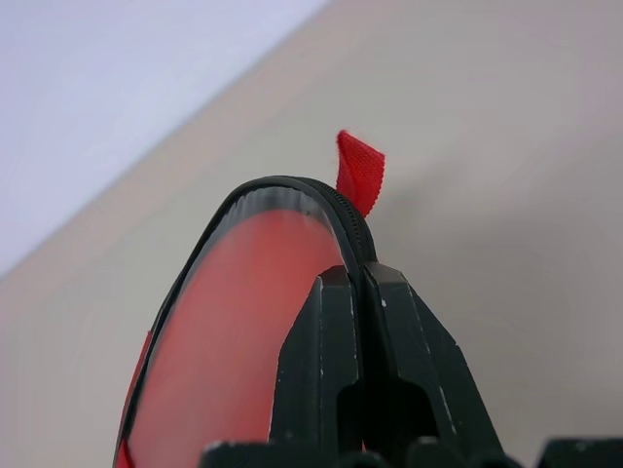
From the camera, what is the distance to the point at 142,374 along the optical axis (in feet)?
0.74

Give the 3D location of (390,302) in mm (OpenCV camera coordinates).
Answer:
(16, 13, 72)

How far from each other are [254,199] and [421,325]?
0.343ft

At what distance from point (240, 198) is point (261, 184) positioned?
0.070 ft

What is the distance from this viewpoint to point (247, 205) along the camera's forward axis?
0.538 ft

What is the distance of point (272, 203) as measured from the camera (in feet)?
0.48

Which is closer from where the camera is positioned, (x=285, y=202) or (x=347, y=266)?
(x=347, y=266)

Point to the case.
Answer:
(242, 321)

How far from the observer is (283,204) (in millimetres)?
138

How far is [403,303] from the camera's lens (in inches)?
2.83

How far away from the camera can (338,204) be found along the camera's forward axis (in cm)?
10.7

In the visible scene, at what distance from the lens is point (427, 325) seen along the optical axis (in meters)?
0.07

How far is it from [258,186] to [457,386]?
0.377ft

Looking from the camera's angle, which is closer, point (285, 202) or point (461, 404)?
point (461, 404)

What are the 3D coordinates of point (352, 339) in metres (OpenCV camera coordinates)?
(0.008, 0.018, 0.066)

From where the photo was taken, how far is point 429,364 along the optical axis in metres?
0.06

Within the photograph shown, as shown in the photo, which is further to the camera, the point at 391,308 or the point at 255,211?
the point at 255,211
